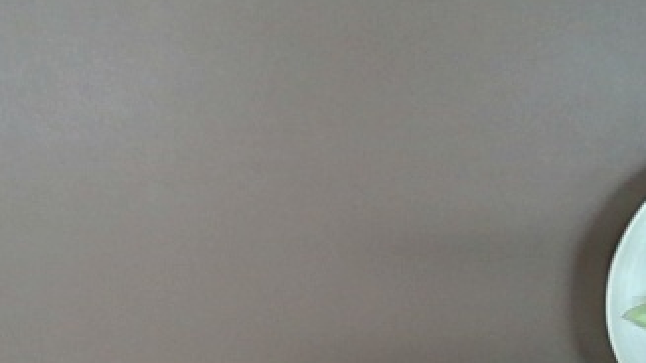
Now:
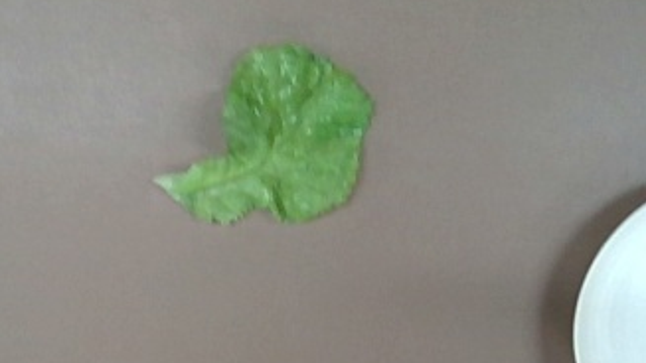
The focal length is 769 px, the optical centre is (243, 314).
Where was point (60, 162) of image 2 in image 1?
[49, 161]
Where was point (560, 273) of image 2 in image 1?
[578, 241]
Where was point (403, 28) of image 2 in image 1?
out of view
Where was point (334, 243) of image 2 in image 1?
[341, 226]
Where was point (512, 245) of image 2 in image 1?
[527, 216]
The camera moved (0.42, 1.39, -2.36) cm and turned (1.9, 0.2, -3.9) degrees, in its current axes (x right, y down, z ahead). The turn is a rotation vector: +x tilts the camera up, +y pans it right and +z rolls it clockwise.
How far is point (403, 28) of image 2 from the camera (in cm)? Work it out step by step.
In image 1: out of view, so can't triangulate
Estimated depth ≈ 57.1 cm
